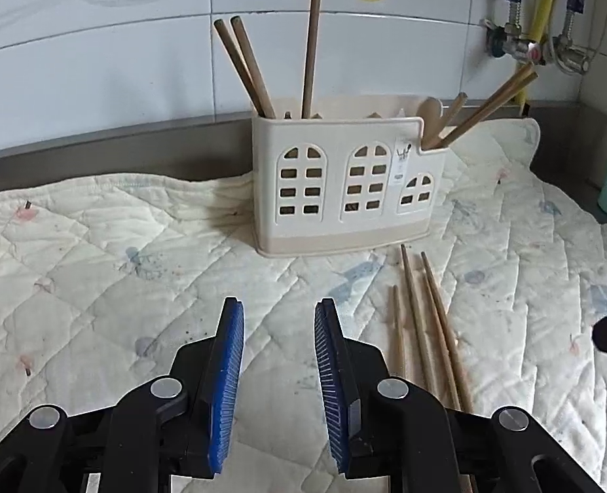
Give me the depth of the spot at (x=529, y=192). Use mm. approximately 525 millimeters
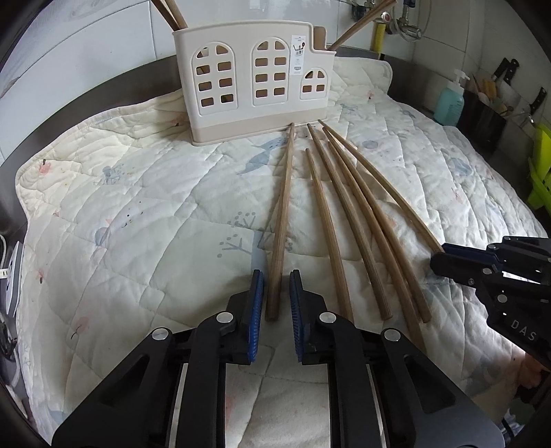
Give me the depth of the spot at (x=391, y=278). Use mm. approximately 125 millimeters
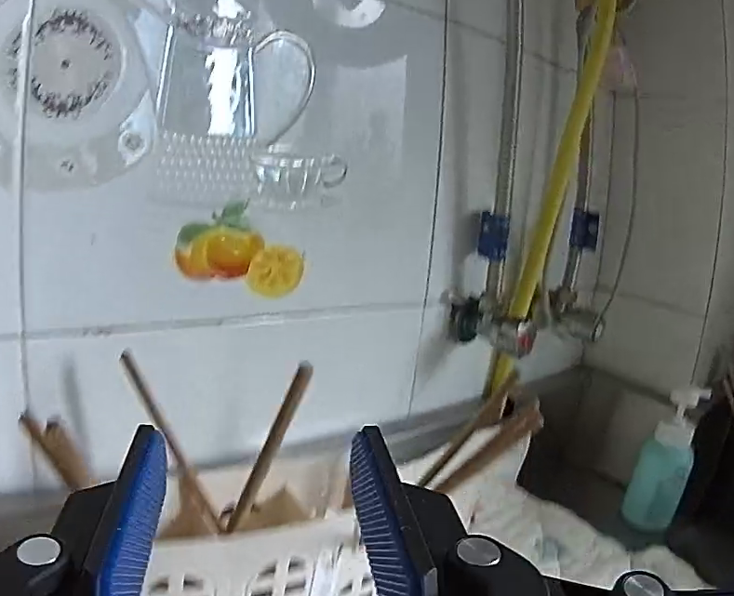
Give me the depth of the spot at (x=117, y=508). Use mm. approximately 90 millimeters
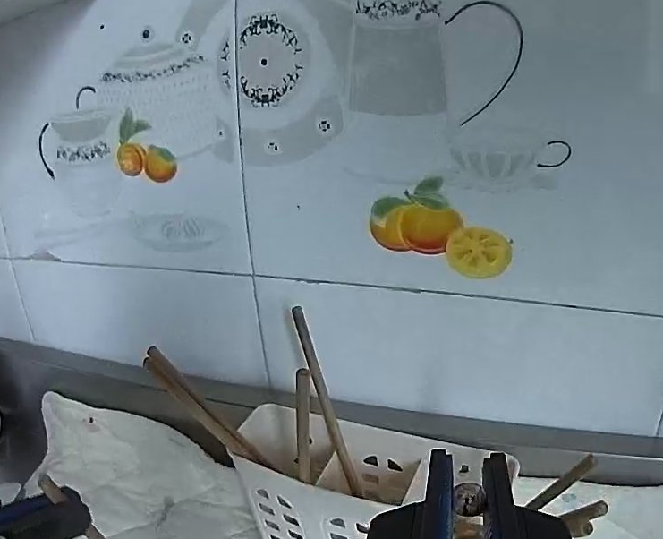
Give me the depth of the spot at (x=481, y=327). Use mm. approximately 385 millimeters
